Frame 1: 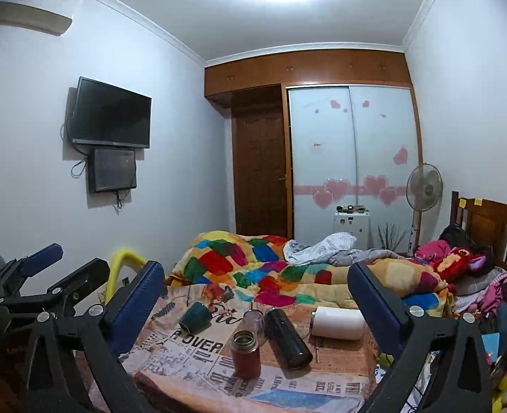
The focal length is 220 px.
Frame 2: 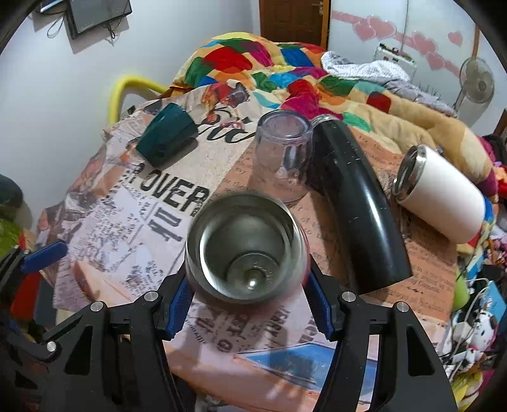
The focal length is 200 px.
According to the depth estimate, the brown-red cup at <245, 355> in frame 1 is 0.361 meters from the camera.
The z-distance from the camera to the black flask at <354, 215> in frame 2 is 0.152 meters.
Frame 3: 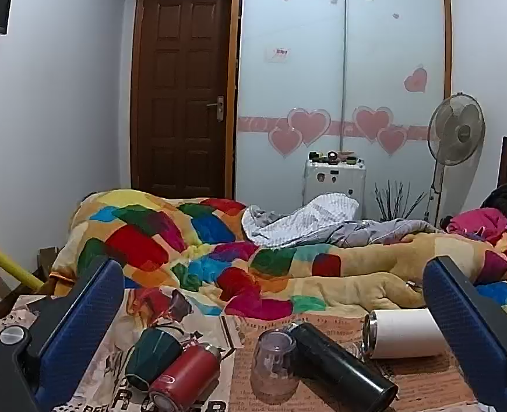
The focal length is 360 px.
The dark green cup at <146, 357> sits 0.476 meters from the camera.
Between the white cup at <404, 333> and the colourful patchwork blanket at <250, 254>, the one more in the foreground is the white cup.
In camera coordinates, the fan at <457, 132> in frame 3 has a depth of 1.781 meters.
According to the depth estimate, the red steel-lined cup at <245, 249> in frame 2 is 0.092 meters from the camera.
